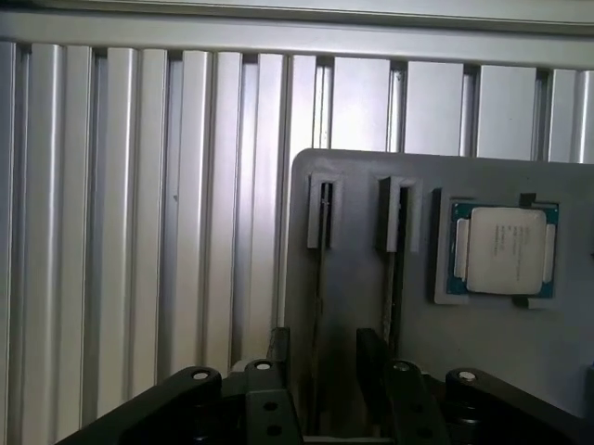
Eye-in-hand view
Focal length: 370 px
range to the point at <409, 400>: 3.4 inches.
the point at <485, 345> depth estimate: 7.5 inches.
the point at <136, 404> depth (from camera): 3.3 inches.
the point at <105, 184> distance to camera: 7.7 inches.
measured depth of the point at <554, 329>: 7.5 inches.
